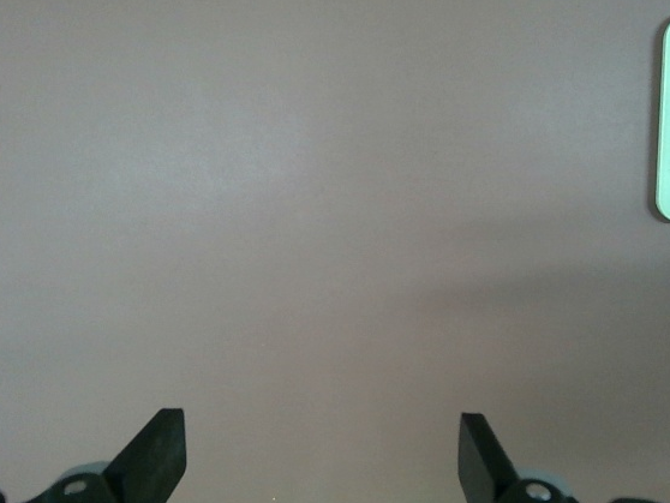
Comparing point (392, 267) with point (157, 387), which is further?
point (157, 387)

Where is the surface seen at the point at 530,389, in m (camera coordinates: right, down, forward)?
(0.279, 0.197, 0.647)

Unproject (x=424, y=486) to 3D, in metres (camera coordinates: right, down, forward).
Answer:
(0.133, 0.351, 0.677)

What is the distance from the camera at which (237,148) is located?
632 mm

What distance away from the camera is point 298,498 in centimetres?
69.3

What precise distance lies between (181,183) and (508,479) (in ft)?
1.988

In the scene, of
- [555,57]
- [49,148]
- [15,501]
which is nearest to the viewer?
[555,57]

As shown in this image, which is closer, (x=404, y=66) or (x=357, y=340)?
(x=404, y=66)

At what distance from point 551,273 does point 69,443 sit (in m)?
0.750

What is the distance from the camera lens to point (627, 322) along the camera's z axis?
0.628 m

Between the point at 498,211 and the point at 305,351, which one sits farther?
the point at 305,351

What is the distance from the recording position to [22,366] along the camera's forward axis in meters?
0.692

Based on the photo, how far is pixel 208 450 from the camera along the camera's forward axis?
0.692 meters

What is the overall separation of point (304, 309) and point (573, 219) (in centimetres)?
38.7

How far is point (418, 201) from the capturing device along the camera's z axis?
625 millimetres

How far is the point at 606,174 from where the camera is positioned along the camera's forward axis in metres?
0.606

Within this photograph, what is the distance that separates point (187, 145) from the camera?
2.084ft

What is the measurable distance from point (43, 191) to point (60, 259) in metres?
0.097

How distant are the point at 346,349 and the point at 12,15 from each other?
2.050 feet

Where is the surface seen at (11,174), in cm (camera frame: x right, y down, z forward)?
(-44.5, -10.5, 65.4)

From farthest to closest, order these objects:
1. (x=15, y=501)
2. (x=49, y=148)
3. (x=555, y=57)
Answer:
(x=15, y=501), (x=49, y=148), (x=555, y=57)

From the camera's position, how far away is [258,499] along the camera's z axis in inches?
27.49

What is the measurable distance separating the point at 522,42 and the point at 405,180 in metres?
0.230
